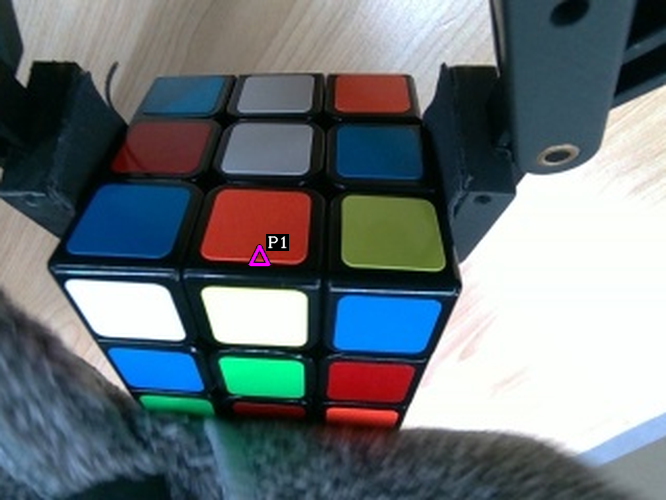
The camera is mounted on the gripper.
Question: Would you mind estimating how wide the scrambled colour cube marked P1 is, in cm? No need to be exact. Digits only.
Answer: 6

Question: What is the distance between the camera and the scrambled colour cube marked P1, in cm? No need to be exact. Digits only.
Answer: 7

